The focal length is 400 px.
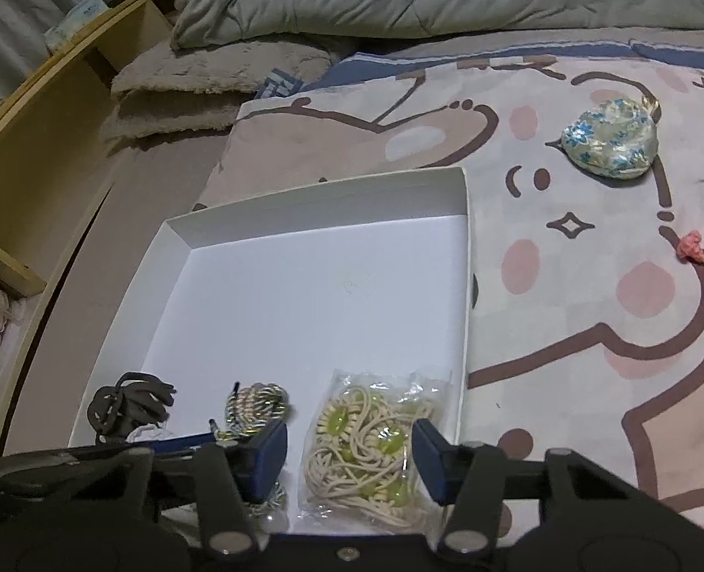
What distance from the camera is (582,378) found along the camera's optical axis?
0.20 meters

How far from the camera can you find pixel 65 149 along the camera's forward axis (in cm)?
76.0

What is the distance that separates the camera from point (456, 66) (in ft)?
1.34

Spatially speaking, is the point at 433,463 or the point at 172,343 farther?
the point at 172,343

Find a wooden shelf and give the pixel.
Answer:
(19, 142)

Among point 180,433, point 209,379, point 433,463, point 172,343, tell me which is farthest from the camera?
point 172,343

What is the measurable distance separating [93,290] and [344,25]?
1.796 ft

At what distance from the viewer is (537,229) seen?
272 millimetres

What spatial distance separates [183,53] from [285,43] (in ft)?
0.58

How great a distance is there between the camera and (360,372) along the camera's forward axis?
264 millimetres

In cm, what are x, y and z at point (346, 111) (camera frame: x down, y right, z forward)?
(-21.1, -0.6, 45.5)

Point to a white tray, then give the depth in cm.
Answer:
(316, 196), 33.3 cm

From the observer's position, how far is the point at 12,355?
1.587ft

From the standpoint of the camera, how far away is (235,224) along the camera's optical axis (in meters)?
0.38

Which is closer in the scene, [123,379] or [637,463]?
[637,463]

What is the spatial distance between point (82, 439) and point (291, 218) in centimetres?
27.5

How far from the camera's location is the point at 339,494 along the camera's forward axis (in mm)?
188

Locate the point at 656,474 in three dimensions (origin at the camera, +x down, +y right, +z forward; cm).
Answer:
(9.5, 16.3, 15.0)

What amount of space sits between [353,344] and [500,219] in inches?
5.73

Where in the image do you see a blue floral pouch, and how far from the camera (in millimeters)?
[607,142], 260 millimeters
